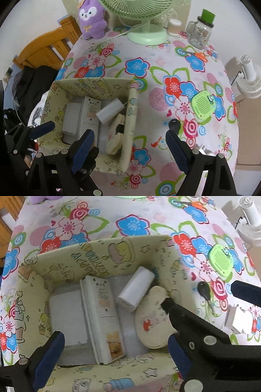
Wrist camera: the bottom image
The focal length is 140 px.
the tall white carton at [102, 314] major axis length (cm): 11.9
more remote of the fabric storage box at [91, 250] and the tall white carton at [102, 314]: tall white carton
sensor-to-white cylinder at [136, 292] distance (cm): 17.7
